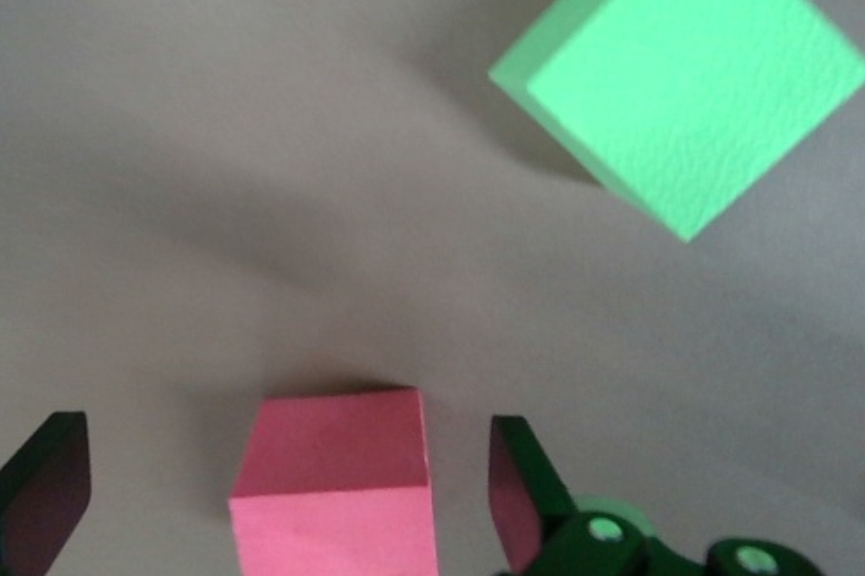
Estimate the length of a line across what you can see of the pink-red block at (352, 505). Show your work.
Real size ~ 6.2 cm
Opposite edges: (232, 515), (431, 499)
Size in the image = sqrt((431 - 232)**2 + (515 - 499)**2) = 200 px
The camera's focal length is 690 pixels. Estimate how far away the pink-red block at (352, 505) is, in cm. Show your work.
Distance from the camera = focal length * real size / size in the image = 690 * 6.2 / 200 = 21.4 cm
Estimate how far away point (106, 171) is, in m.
0.250
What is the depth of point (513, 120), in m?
0.236
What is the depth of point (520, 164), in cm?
23.9
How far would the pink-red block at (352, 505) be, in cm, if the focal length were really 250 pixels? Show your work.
Distance from the camera = focal length * real size / size in the image = 250 * 6.2 / 200 = 7.8 cm
